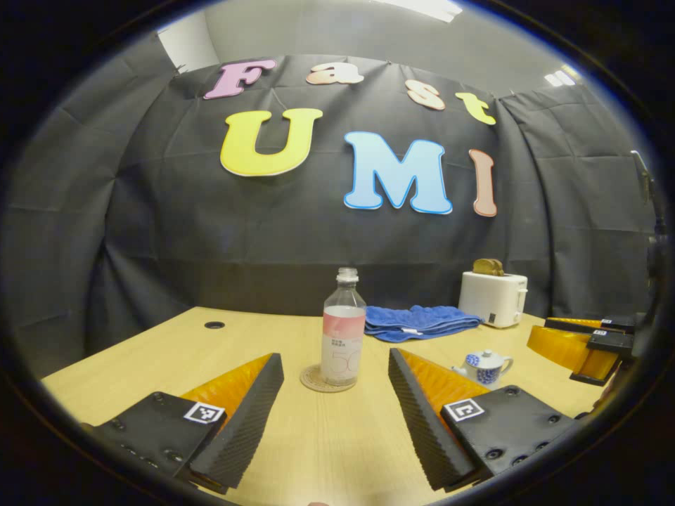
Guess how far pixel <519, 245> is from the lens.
Pixel <519, 245> sits 79.7 cm from the camera.

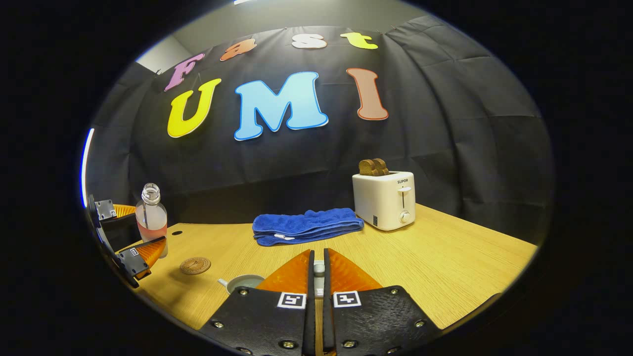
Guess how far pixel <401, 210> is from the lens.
Pixel <401, 210> sits 36.2 cm from the camera.

